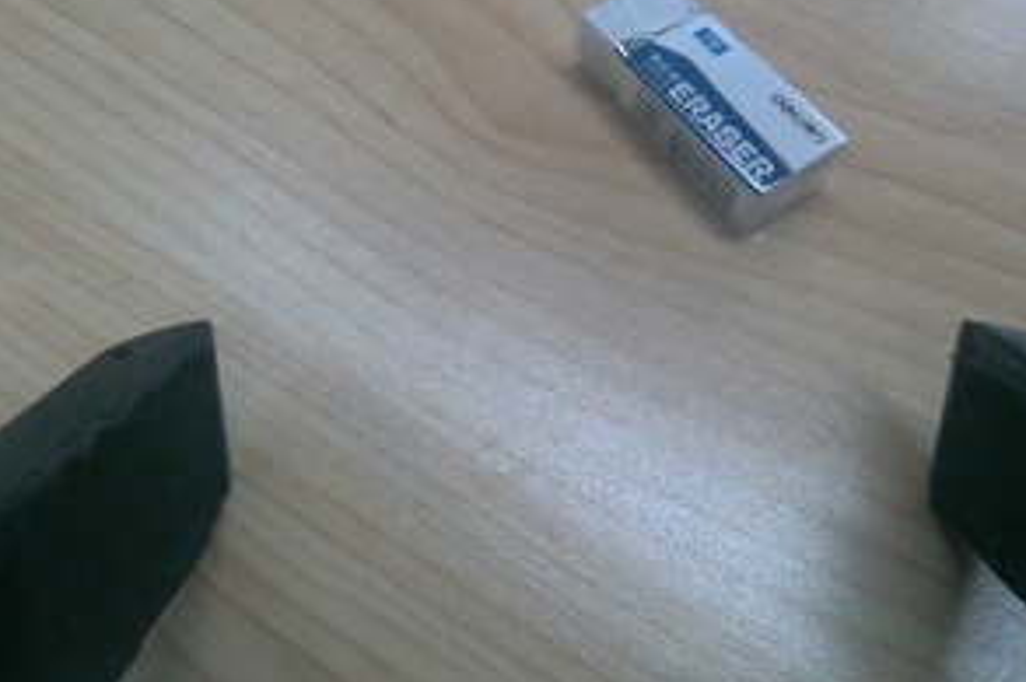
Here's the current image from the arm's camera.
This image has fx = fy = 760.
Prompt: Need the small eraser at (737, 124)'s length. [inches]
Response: 1.7 inches.

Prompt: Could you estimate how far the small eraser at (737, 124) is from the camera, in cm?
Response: 11.1 centimetres.

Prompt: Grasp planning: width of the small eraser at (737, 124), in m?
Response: 0.020 metres.

